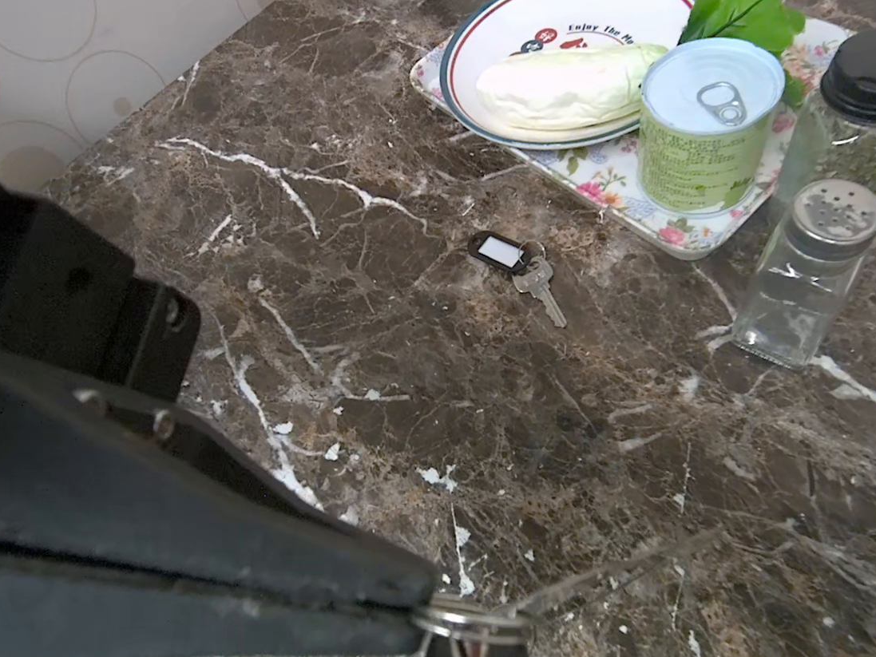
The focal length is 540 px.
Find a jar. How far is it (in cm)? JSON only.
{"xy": [826, 231], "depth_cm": 21.6}
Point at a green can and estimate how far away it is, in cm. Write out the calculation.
Location: (714, 85)
Opposite edges: (643, 105), (765, 143)
Size in pixels = sqrt((765 - 643)^2 + (143 - 105)^2) = 128 px
Actual size ≈ 6.9 cm
Distance = focal length * actual size / size in pixels = 540 * 6.9 / 128 = 29.1 cm
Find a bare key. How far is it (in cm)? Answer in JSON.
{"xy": [533, 285], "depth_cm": 34.2}
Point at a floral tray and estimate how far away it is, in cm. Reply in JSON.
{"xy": [597, 172], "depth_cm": 37.2}
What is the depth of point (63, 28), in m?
0.522
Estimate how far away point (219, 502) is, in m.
0.079
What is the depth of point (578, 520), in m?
0.270
